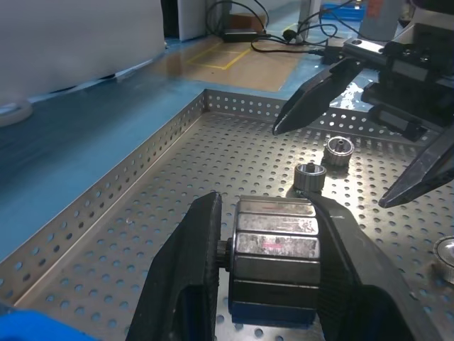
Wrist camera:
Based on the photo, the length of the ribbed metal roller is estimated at 3.6cm.
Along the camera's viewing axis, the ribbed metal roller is 7.8cm out.
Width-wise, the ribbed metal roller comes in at 2.4cm.
